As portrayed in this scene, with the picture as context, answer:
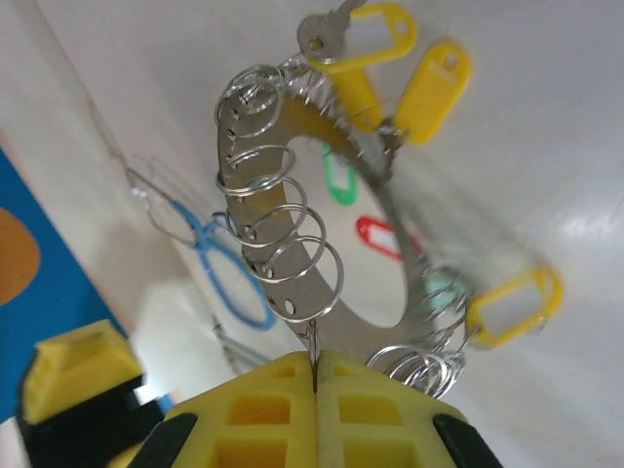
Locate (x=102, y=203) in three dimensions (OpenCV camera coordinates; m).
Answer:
(-0.326, -0.048, 0.599)

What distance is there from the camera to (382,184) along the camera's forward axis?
8.58 inches

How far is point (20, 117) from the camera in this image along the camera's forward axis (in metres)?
0.537

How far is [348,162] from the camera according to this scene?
0.731 feet

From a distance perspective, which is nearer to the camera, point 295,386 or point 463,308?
point 295,386

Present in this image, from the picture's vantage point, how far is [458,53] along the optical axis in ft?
0.496

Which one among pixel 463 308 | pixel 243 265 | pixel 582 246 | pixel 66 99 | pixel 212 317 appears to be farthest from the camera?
pixel 212 317

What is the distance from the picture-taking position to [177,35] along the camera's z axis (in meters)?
0.296

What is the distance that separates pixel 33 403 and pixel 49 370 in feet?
0.080

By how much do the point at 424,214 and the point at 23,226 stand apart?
22.50 inches

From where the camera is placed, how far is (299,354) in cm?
8.7

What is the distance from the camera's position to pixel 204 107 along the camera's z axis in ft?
1.056

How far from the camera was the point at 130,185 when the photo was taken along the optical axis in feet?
2.034

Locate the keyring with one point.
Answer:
(255, 210)

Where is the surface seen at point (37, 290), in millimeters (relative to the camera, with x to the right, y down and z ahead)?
(-391, 81, 545)

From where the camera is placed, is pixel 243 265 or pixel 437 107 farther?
pixel 243 265

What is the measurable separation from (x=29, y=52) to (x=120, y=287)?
0.365 m

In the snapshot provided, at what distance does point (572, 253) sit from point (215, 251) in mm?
399
